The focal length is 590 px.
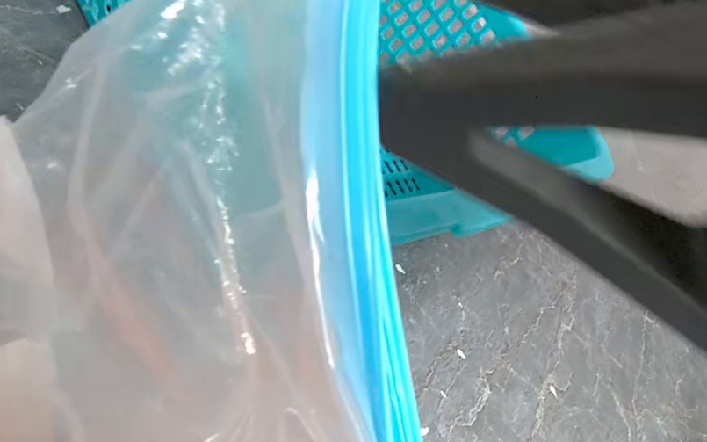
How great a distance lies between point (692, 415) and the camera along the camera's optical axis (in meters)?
0.461

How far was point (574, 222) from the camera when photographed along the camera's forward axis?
97 millimetres

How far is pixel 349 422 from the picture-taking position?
9.3 cm

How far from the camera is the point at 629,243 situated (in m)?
0.098

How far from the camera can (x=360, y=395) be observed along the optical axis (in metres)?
0.092

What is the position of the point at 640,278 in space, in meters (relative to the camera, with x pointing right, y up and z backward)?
(0.049, -0.009, -0.098)

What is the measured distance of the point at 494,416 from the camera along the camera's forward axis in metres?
0.322

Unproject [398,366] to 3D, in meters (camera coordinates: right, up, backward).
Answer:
(0.007, -0.021, -0.094)

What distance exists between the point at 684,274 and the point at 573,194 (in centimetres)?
2.2

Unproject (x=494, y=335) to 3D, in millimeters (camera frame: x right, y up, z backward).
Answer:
(88, -65, -362)

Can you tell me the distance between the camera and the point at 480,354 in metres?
0.344

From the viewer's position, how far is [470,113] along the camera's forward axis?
0.270 feet

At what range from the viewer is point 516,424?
33.1 centimetres
